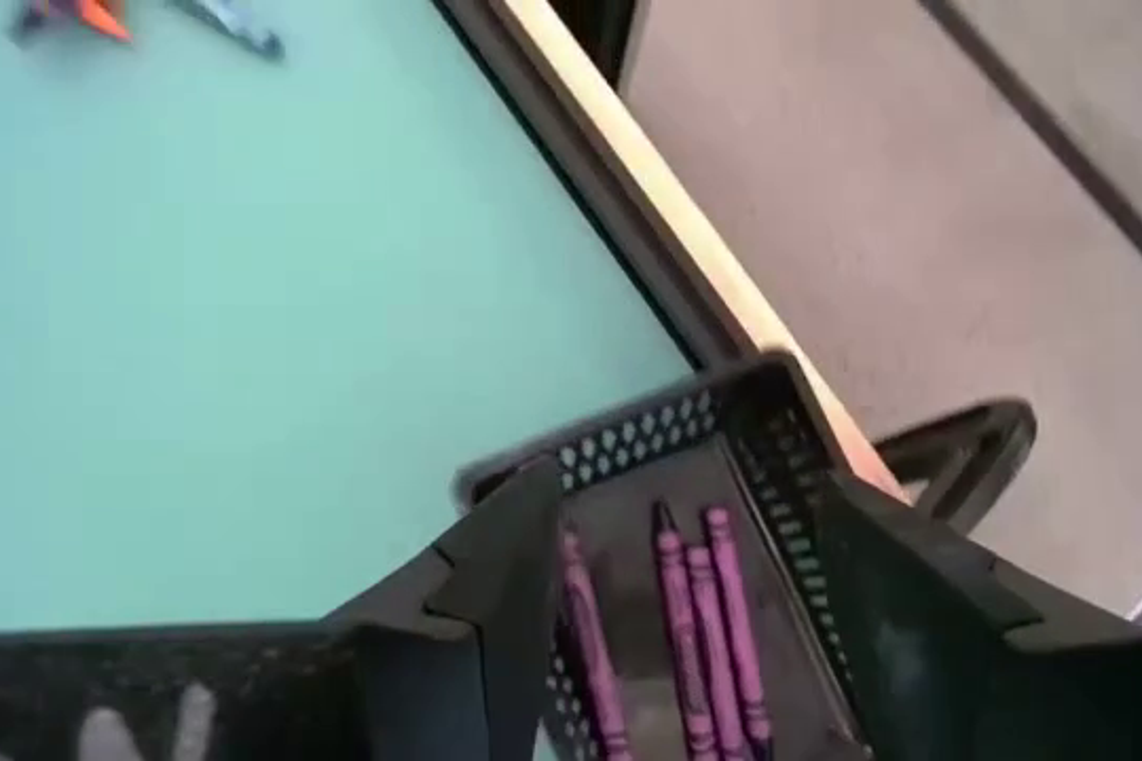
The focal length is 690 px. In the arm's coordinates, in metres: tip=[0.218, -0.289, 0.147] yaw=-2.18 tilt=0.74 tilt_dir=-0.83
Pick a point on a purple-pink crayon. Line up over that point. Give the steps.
Purple-pink crayon: at (584, 611)
Going straight down, the gripper lands at: (584, 574)
Error right in the picture ≈ -0.001 m
Error up in the picture ≈ -0.013 m
Picture right, in the arm's axes = (cos(yaw), sin(yaw)) = (cos(-2.18), sin(-2.18)) = (-0.572, -0.820)
Picture up, in the arm's axes = (-sin(yaw), cos(yaw)) = (0.820, -0.572)
Move = error right × picture right + error up × picture up = -0.001 × (-0.572, -0.820) + (-0.013) × (0.820, -0.572) = (-0.010, 0.008) m
Target = tip + move = (0.218, -0.289) + (-0.010, 0.008) = (0.208, -0.281) m
Distance to move = √((-0.010)² + 0.008²) = 0.013 m
Already lined up (within 0.02 m)? 0.013 < 0.02, so yes
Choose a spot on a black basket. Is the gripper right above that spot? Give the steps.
Black basket: at (724, 440)
Going straight down, the gripper lands at: (584, 574)
Error right in the picture ≈ 0.050 m
Error up in the picture ≈ 0.049 m
Picture right, in the arm's axes = (cos(yaw), sin(yaw)) = (cos(-2.18), sin(-2.18)) = (-0.572, -0.820)
Picture up, in the arm's axes = (-sin(yaw), cos(yaw)) = (0.820, -0.572)
Move = error right × picture right + error up × picture up = 0.050 × (-0.572, -0.820) + 0.049 × (0.820, -0.572) = (0.012, -0.069) m
Target = tip + move = (0.218, -0.289) + (0.012, -0.069) = (0.230, -0.358) m
Distance to move = √(0.012² + (-0.069)²) = 0.070 m
Lined up (within 0.02 m)? 0.070 ≥ 0.02, so no
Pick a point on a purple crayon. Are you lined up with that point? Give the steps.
Purple crayon: at (692, 696)
Going straight down, the gripper lands at: (584, 574)
Error right in the picture ≈ 0.035 m
Error up in the picture ≈ -0.039 m
Picture right, in the arm's axes = (cos(yaw), sin(yaw)) = (cos(-2.18), sin(-2.18)) = (-0.572, -0.820)
Picture up, in the arm's axes = (-sin(yaw), cos(yaw)) = (0.820, -0.572)
Move = error right × picture right + error up × picture up = 0.035 × (-0.572, -0.820) + (-0.039) × (0.820, -0.572) = (-0.052, -0.006) m
Target = tip + move = (0.218, -0.289) + (-0.052, -0.006) = (0.166, -0.295) m
Distance to move = √((-0.052)² + (-0.006)²) = 0.052 m
Lined up (within 0.02 m)? 0.052 ≥ 0.02, so no
